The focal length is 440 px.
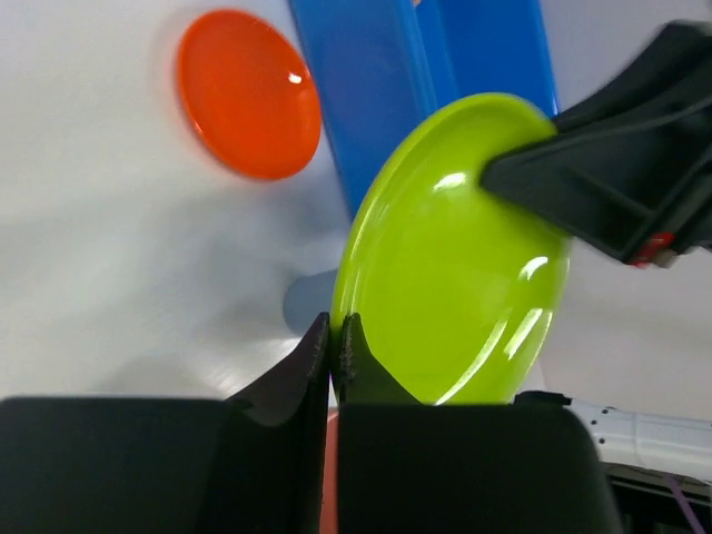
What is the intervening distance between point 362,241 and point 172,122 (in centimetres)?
27.1

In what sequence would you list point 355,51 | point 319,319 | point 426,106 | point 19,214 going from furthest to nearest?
point 355,51 > point 426,106 > point 19,214 > point 319,319

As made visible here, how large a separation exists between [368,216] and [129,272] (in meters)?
0.24

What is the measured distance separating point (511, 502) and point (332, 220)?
0.45m

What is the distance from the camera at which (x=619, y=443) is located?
0.48m

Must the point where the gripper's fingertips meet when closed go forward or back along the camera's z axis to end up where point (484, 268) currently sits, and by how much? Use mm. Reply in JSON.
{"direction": "forward", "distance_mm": 57}

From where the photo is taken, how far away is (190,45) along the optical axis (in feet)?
1.14

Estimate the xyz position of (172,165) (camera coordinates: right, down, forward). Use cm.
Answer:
(-14.4, -8.4, 34.3)

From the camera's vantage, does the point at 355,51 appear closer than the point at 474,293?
No

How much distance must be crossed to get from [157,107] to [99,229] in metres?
0.11

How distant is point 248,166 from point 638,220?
30.0cm

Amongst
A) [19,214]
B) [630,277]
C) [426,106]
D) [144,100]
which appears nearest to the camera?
[19,214]

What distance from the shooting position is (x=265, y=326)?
1.306ft

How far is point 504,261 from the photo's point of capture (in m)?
0.21

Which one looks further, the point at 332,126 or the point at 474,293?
the point at 332,126

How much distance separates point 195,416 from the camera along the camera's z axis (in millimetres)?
33

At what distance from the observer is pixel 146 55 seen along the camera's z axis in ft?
1.09

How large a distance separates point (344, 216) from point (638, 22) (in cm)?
47.2

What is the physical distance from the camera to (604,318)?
75.3 centimetres

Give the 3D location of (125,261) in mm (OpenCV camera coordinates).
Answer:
(-166, -7, 312)

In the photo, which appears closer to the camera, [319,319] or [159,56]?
[319,319]

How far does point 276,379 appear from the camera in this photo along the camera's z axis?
88 millimetres

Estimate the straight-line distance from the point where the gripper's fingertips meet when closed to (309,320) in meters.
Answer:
0.24

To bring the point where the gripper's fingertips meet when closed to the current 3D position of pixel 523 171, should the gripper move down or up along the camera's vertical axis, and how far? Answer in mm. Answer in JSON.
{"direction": "up", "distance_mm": 58}

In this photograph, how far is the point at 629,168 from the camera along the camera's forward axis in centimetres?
18.8

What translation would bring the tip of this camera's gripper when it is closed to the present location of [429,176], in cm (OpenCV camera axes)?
(3.5, -5.4, 2.4)

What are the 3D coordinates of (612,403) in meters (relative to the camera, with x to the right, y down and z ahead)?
(0.480, 0.247, 0.810)
